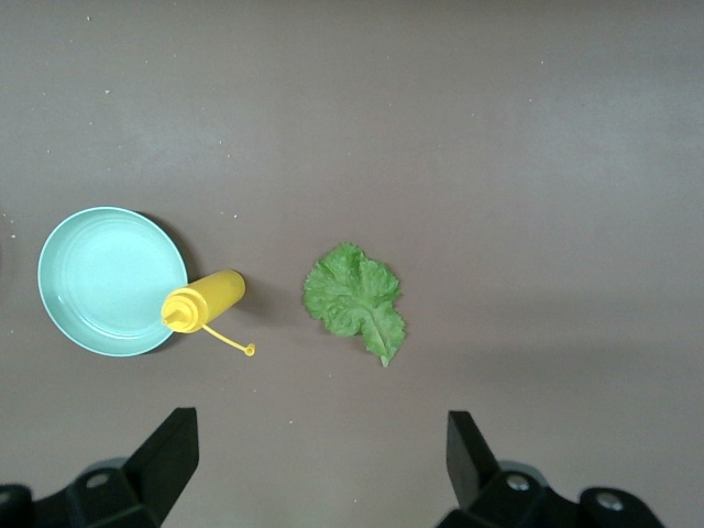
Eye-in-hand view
Q: Suppose a robot must pull the yellow squeeze bottle at (194,305), not push it, so it lines up with the image centre. Which side of the yellow squeeze bottle at (194,305) should the gripper hold, right or left?
A: right
Q: If the arm must approach the leaf at (350,290) from the side without crossing over the yellow squeeze bottle at (194,305) in the image, should it come from the right or left?
A: right
